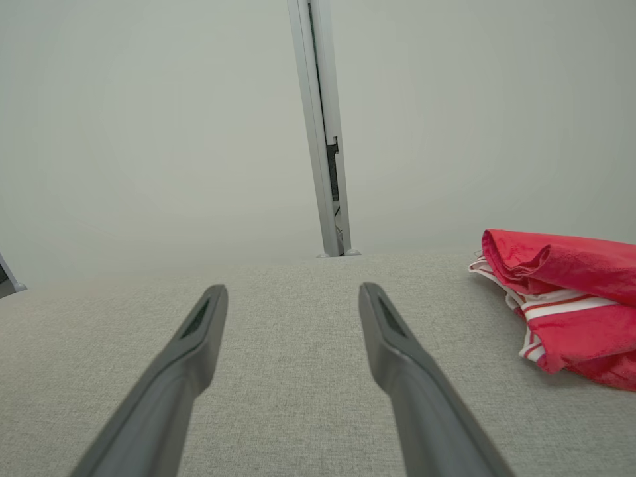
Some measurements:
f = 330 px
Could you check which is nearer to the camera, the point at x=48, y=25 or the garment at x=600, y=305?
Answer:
The garment at x=600, y=305
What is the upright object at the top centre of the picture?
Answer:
It is a tall metal post with a slot running along it.
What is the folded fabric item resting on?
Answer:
It is resting on a flat, light grey textured surface.
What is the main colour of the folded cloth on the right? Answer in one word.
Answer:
Red
